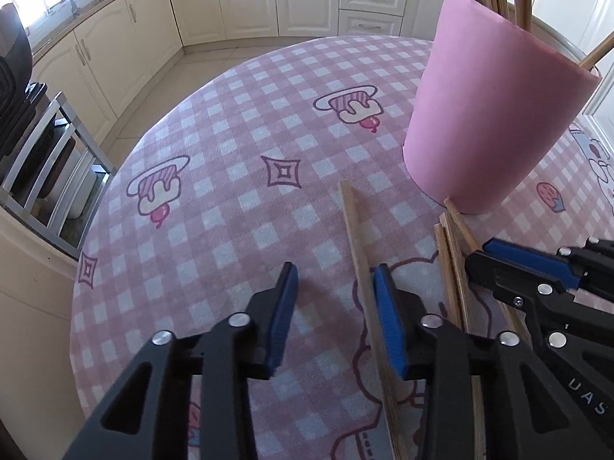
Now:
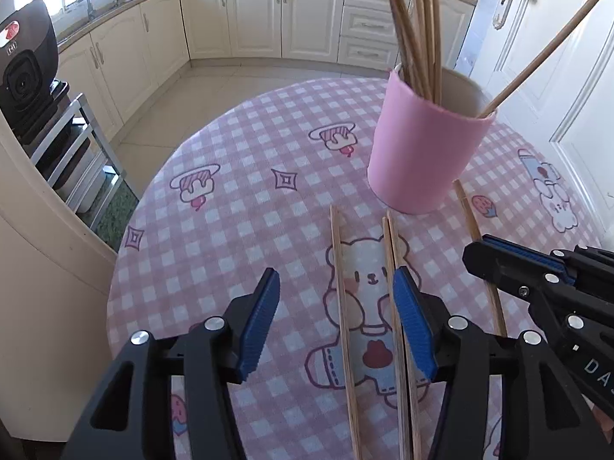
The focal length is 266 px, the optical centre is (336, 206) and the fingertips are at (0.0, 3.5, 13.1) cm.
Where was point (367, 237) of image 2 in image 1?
[415, 257]
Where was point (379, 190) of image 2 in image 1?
[427, 179]
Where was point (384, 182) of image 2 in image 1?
[436, 164]
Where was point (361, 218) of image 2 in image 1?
[402, 227]
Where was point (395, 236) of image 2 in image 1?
[457, 251]
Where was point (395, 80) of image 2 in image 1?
[464, 3]
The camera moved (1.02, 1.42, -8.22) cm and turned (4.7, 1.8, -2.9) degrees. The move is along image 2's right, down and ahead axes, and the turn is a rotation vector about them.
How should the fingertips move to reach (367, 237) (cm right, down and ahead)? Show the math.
Same point in image 1: (415, 257)
Lens distortion: small
Without the rotation = (415, 257) rotated by (-4.7, -1.8, 2.9) degrees = (404, 283)
Parallax in y = 283 - 237 = 46 px
Pixels from centre = 283 - 206 = 77 px
Depth = (focal length · move down - pixels from centre · move ahead) / parallax = (266 · 1.42 - 77 · (-8.22)) / 46 = (377.72 - (-632.94)) / 46 = 1010.66 / 46 = 22.0 cm
Right of the camera = (x - centre x) · depth / focal length = (367 - 336) · 22.0 / 266 = 2.6 cm
Down from the camera = (y - centre y) · depth / focal length = (237 - 206) · 22.0 / 266 = 2.6 cm
From the fingertips = (right, down, depth) - fingertips = (2.6, 2.6, 22.0) - (0.0, 3.5, 13.1) = (2.6, -0.9, 8.9) cm
Would closing now pinch that exact spot? no
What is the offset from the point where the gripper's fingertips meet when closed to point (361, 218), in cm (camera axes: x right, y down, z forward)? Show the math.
Same point in image 1: (402, 227)
Lens distortion: small
Without the rotation = (402, 227) rotated by (-4.7, -1.8, 2.9) degrees = (392, 252)
Parallax in y = 252 - 218 = 34 px
Pixels from centre = 252 - 206 = 46 px
Depth = (focal length · move down - pixels from centre · move ahead) / parallax = (266 · 1.42 - 46 · (-8.22)) / 34 = (377.72 - (-378.12)) / 34 = 755.84 / 34 = 22.2 cm
Right of the camera = (x - centre x) · depth / focal length = (361 - 336) · 22.2 / 266 = 2.1 cm
Down from the camera = (y - centre y) · depth / focal length = (218 - 206) · 22.2 / 266 = 1.0 cm
From the fingertips = (right, down, depth) - fingertips = (2.1, 1.0, 22.2) - (0.0, 3.5, 13.1) = (2.1, -2.5, 9.1) cm
Would closing now pinch that exact spot? no
